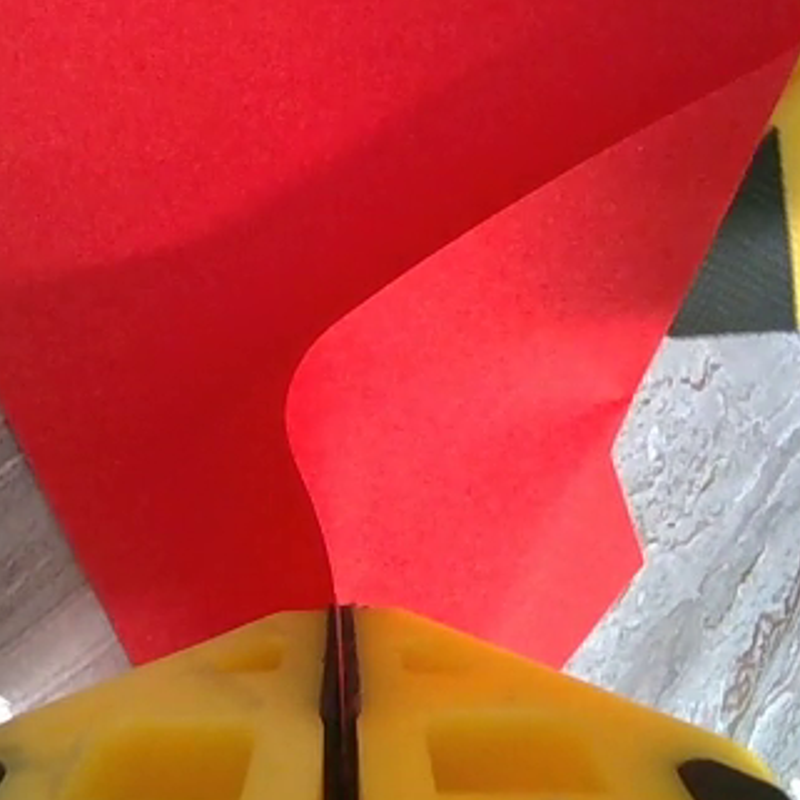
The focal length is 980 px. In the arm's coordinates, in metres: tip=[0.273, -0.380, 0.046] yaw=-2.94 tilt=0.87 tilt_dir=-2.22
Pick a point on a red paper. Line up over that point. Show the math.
Red paper: pixel (240, 18)
Going straight down, the gripper lands at: (170, 607)
Error right in the image ≈ 0.003 m
Error up in the image ≈ 0.070 m
Image right, in the arm's axes = (cos(yaw), sin(yaw)) = (cos(-2.94), sin(-2.94)) = (-0.980, -0.200)
Image up, in the arm's axes = (-sin(yaw), cos(yaw)) = (0.200, -0.980)
Move = error right × image right + error up × image up = 0.003 × (-0.980, -0.200) + 0.070 × (0.200, -0.980) = (0.011, -0.069) m
Goal = tip + move = (0.273, -0.380) + (0.011, -0.069) = (0.284, -0.449) m
Distance to move = √(0.011² + (-0.069)²) = 0.070 m
Lined up already (within 0.02 m)? 0.070 ≥ 0.02, so no
